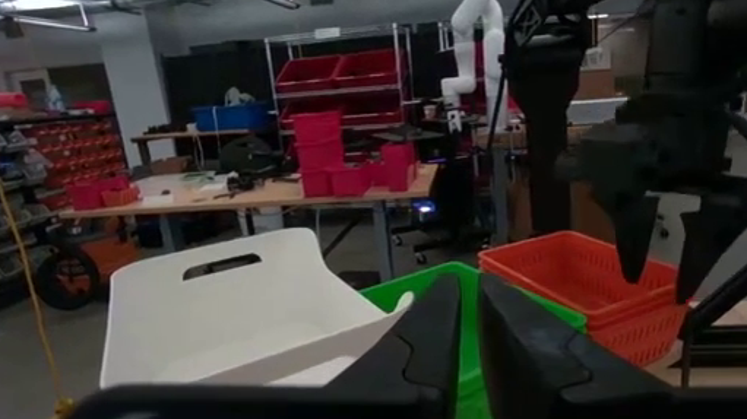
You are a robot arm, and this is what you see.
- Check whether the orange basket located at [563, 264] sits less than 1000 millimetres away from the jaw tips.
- yes
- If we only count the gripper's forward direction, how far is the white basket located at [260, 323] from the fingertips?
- about 228 millimetres
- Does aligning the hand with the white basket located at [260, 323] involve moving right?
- no
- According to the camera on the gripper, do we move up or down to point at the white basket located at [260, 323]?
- down
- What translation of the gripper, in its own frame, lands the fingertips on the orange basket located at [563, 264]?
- 127 millimetres right, 163 millimetres down, 354 millimetres forward
